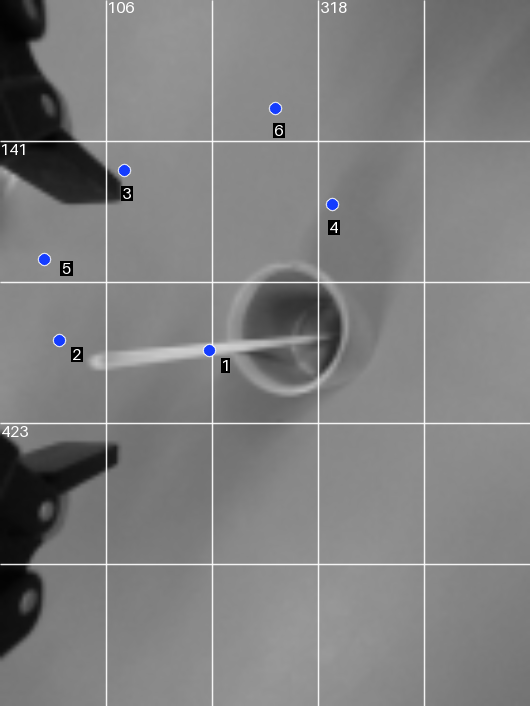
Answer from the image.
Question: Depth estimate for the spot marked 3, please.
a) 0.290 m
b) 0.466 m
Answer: b

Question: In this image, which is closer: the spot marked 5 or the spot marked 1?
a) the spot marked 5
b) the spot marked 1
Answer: b

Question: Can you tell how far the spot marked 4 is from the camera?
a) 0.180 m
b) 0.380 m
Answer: b

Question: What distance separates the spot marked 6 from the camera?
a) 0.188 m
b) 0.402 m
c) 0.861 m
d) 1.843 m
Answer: b

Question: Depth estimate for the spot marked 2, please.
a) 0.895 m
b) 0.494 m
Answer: b

